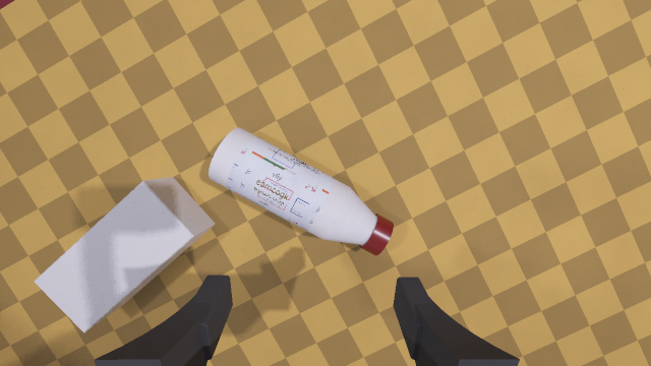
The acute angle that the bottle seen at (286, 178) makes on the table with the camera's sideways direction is 28 deg.
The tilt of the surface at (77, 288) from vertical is 90 deg.
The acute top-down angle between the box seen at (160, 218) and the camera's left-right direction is 41 deg.
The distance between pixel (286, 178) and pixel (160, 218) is 3.9 in.
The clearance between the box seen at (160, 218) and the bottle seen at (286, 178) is 1.3 in.
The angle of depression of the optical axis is 84 deg.
